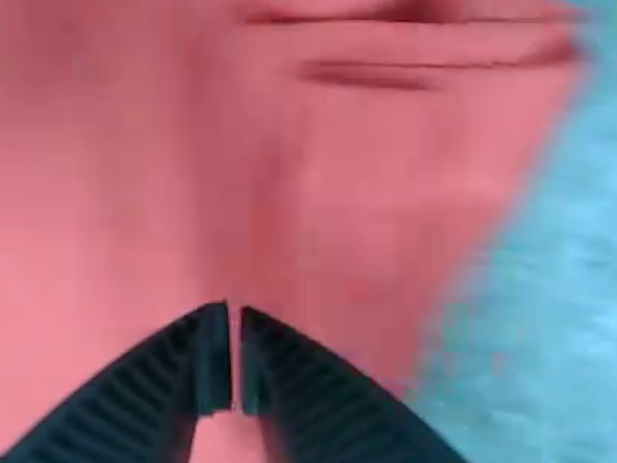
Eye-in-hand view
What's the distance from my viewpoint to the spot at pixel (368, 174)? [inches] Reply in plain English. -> The depth of the spot at pixel (368, 174) is 7.0 in.
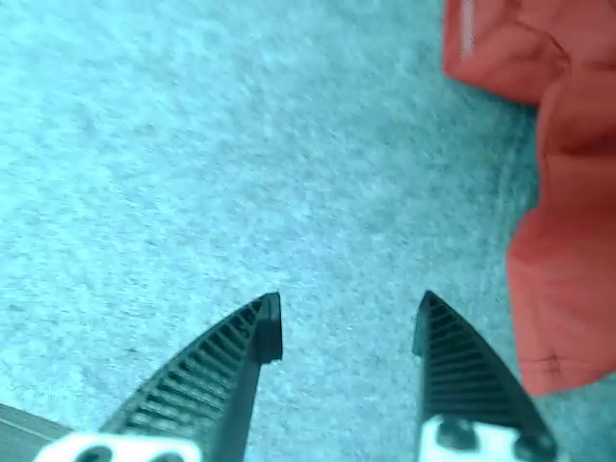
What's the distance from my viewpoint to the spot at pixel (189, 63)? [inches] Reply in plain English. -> The depth of the spot at pixel (189, 63) is 11.1 in.
